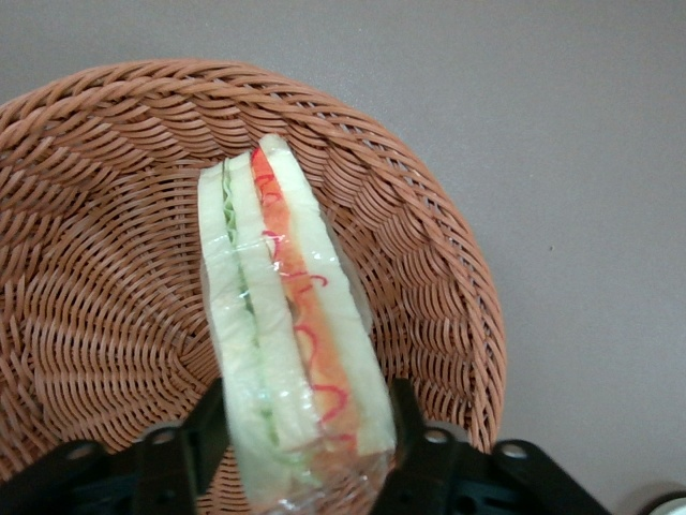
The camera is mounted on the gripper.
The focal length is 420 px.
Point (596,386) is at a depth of 10.5 in.
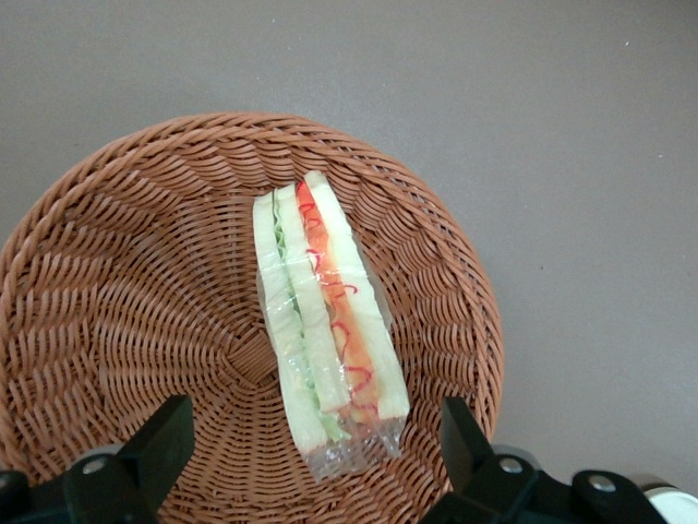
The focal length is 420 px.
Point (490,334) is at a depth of 9.6 in.
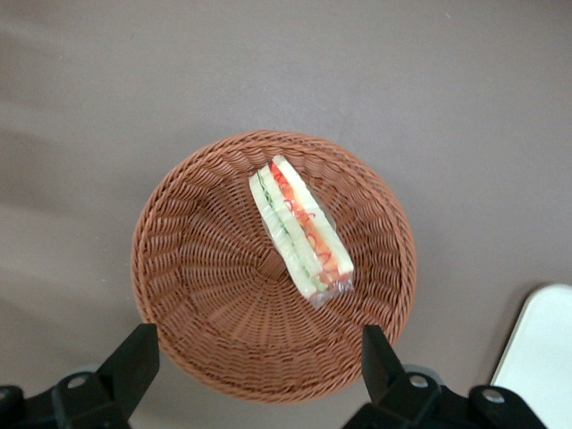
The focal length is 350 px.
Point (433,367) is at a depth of 16.9 in.
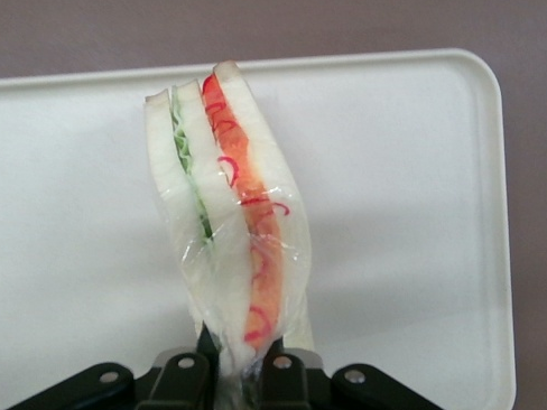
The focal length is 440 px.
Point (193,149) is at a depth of 6.8 in.
